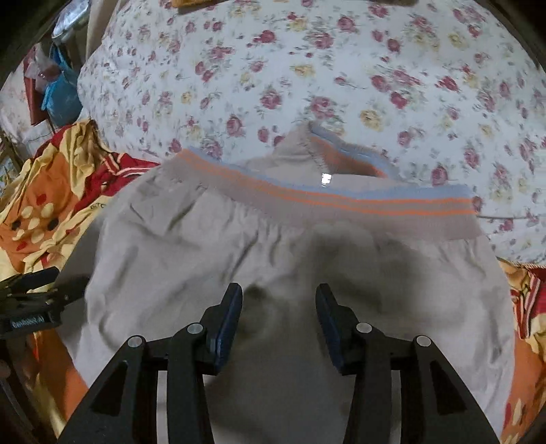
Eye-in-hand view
farther one between the spot at 360,117 and the spot at 106,150: the spot at 106,150
estimated depth of the spot at 429,248: 14.3 centimeters
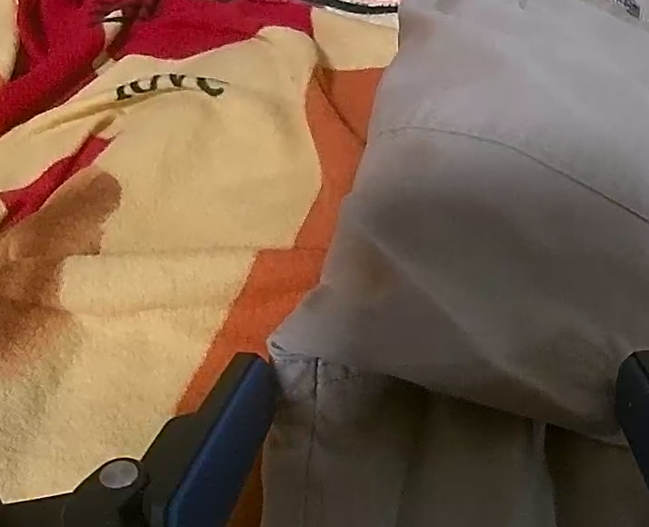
farther one between the spot at 477,46 and the spot at 202,37: the spot at 202,37
estimated depth of the spot at 0,87: 24.2 centimeters
